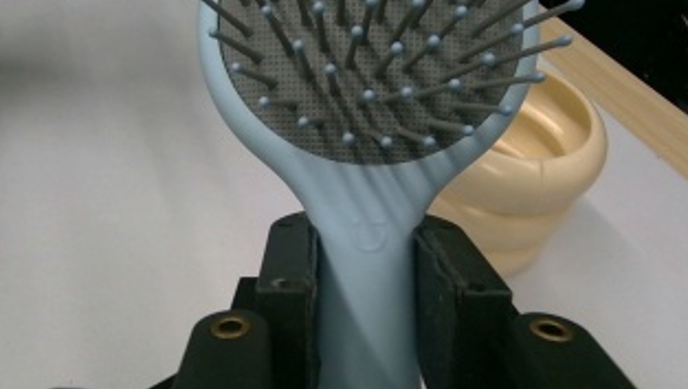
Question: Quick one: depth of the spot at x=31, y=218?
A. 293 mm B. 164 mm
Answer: A

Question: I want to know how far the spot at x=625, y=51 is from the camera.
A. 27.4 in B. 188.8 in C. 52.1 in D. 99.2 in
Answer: C

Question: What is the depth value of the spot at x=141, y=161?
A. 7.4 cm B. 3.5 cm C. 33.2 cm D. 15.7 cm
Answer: C

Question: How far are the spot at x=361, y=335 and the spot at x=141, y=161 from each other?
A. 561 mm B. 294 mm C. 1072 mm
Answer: B

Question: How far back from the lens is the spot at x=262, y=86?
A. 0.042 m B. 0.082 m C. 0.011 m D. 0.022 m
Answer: B

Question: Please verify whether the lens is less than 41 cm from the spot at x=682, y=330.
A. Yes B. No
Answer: A

